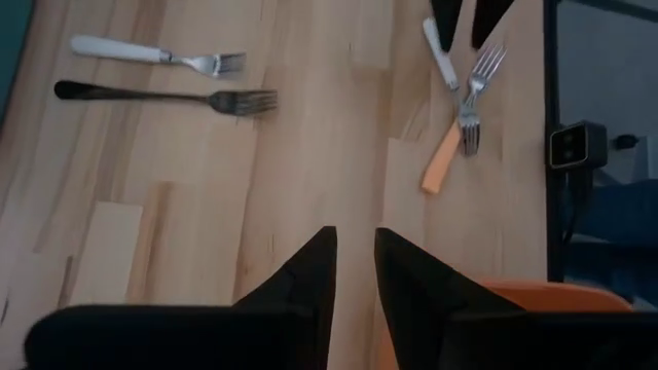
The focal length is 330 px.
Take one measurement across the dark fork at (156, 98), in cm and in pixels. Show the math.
True size: about 20.8 cm
Opposite edges: (54, 93), (275, 104)
Apparent size = sqrt((275 - 54)^2 + (104 - 93)^2) = 221 px
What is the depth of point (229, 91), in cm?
34.2
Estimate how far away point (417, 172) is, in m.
0.366
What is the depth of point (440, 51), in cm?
39.1
